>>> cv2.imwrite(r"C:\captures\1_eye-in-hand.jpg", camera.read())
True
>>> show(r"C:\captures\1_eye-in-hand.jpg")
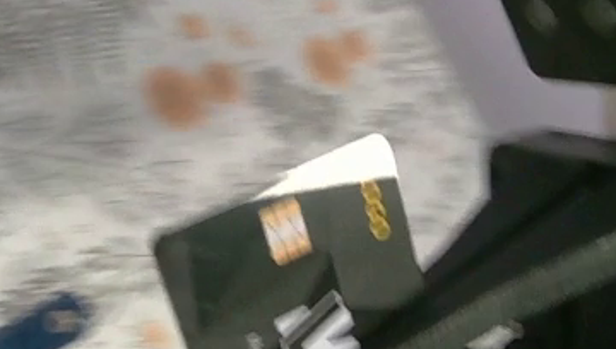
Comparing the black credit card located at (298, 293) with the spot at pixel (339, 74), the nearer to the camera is the black credit card located at (298, 293).
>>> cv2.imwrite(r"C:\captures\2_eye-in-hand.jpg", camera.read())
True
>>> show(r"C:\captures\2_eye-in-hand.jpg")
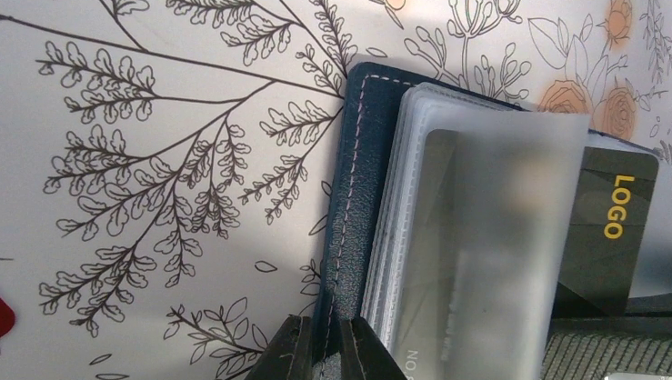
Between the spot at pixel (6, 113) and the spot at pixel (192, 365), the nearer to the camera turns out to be the spot at pixel (6, 113).
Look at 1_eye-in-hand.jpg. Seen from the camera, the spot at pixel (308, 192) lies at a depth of 150 millimetres.
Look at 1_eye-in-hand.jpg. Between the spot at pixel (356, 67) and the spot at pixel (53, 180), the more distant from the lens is the spot at pixel (356, 67).
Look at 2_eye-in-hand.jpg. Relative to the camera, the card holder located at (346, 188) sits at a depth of 97 millimetres.
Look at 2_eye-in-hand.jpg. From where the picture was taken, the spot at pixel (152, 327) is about 79 millimetres away.
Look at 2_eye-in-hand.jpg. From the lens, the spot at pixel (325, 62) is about 94 millimetres away.
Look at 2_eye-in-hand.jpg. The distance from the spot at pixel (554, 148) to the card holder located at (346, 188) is 48 millimetres.
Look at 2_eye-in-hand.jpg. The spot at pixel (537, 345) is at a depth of 95 millimetres.
